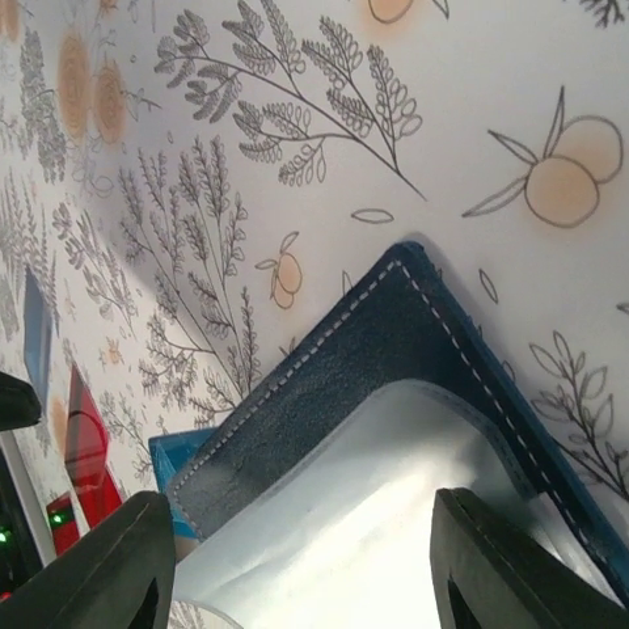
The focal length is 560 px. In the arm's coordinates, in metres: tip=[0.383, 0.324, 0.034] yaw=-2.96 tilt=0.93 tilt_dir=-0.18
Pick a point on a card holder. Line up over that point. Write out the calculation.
Card holder: pixel (395, 334)
Spot straight below the gripper: (389, 487)
Error right in the picture ≈ 0.000 m
Error up in the picture ≈ 0.029 m
Picture right, in the arm's axes = (cos(yaw), sin(yaw)) = (cos(-2.96), sin(-2.96)) = (-0.984, -0.181)
Picture up, in the arm's axes = (-sin(yaw), cos(yaw)) = (0.181, -0.984)
Move = error right * picture right + error up * picture up = 0.000 * (-0.984, -0.181) + 0.029 * (0.181, -0.984) = (0.005, -0.029) m
Target = tip + move = (0.383, 0.324) + (0.005, -0.029) = (0.388, 0.295) m
Length of the move = sqrt(0.005^2 + (-0.029)^2) = 0.029 m
Lined up to begin with (within 0.02 m)? 0.029 >= 0.02, so no
